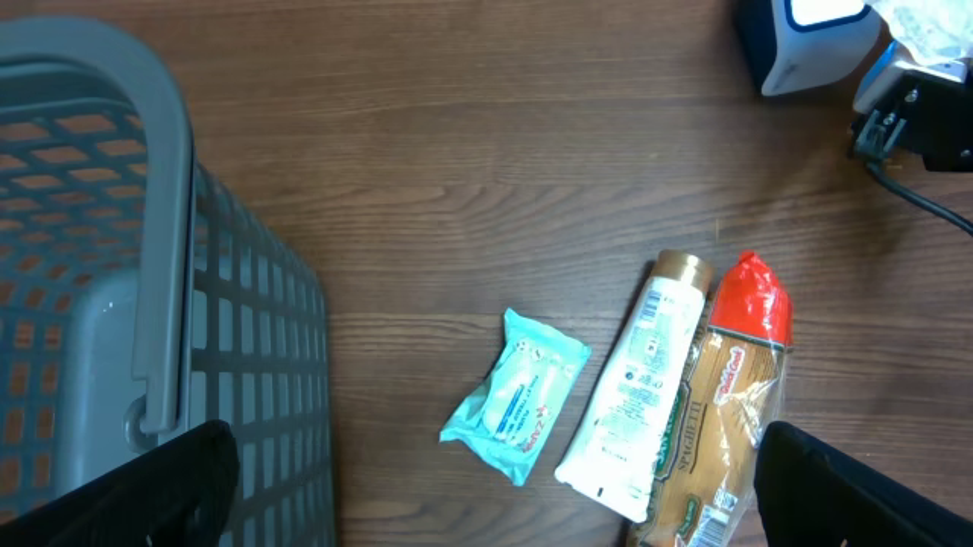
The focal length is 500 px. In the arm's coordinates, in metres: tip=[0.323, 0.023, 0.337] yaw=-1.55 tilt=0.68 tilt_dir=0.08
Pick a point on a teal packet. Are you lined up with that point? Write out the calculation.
Teal packet: pixel (502, 420)
Going straight down, the gripper lands at: (504, 403)
Error right in the picture ≈ -0.001 m
Error up in the picture ≈ -0.013 m
Picture right, in the arm's axes = (cos(yaw), sin(yaw)) = (cos(-1.55), sin(-1.55)) = (0.021, -1.000)
Picture up, in the arm's axes = (-sin(yaw), cos(yaw)) = (1.000, 0.021)
Move = error right · picture right + error up · picture up = -0.001 · (0.021, -1.000) + (-0.013) · (1.000, 0.021) = (-0.013, 0.001) m
Target = tip + move = (0.323, 0.023) + (-0.013, 0.001) = (0.310, 0.024) m
Distance to move = √((-0.013)² + 0.001²) = 0.013 m
Lined up (within 0.02 m)? 0.013 < 0.02, so yes
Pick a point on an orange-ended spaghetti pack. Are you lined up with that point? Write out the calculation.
Orange-ended spaghetti pack: pixel (732, 388)
Going straight down, the gripper lands at: (504, 403)
Error right in the picture ≈ 0.174 m
Error up in the picture ≈ 0.013 m
Picture right, in the arm's axes = (cos(yaw), sin(yaw)) = (cos(-1.55), sin(-1.55)) = (0.021, -1.000)
Picture up, in the arm's axes = (-sin(yaw), cos(yaw)) = (1.000, 0.021)
Move = error right · picture right + error up · picture up = 0.174 · (0.021, -1.000) + 0.013 · (1.000, 0.021) = (0.017, -0.174) m
Target = tip + move = (0.323, 0.023) + (0.017, -0.174) = (0.340, -0.151) m
Distance to move = √(0.017² + (-0.174)²) = 0.175 m
Lined up (within 0.02 m)? 0.175 ≥ 0.02, so no
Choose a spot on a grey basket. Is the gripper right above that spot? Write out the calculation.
Grey basket: pixel (163, 301)
Going straight down, the gripper lands at: (504, 403)
Error right in the picture ≈ -0.117 m
Error up in the picture ≈ 0.039 m
Picture right, in the arm's axes = (cos(yaw), sin(yaw)) = (cos(-1.55), sin(-1.55)) = (0.021, -1.000)
Picture up, in the arm's axes = (-sin(yaw), cos(yaw)) = (1.000, 0.021)
Move = error right · picture right + error up · picture up = -0.117 · (0.021, -1.000) + 0.039 · (1.000, 0.021) = (0.037, 0.118) m
Target = tip + move = (0.323, 0.023) + (0.037, 0.118) = (0.360, 0.141) m
Distance to move = √(0.037² + 0.118²) = 0.124 m
Lined up (within 0.02 m)? 0.124 ≥ 0.02, so no
